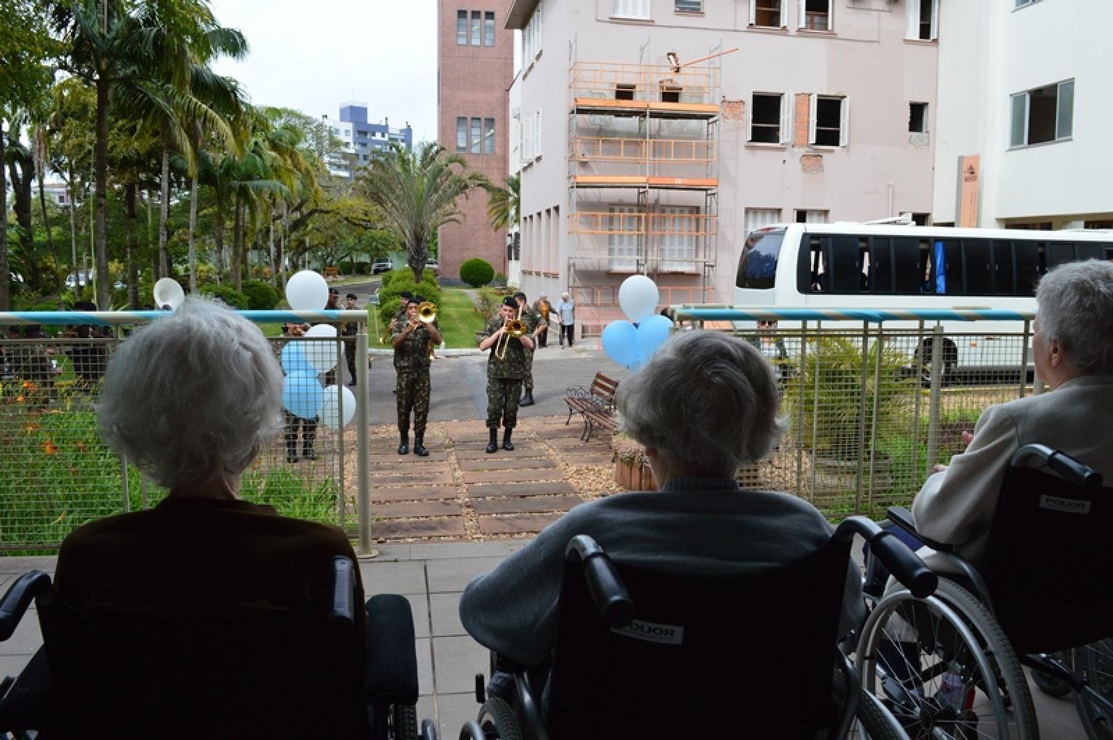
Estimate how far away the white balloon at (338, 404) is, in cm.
536.3
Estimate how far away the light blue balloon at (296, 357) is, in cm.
504.3
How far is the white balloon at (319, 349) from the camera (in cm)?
522.3
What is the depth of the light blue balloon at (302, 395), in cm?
521.9
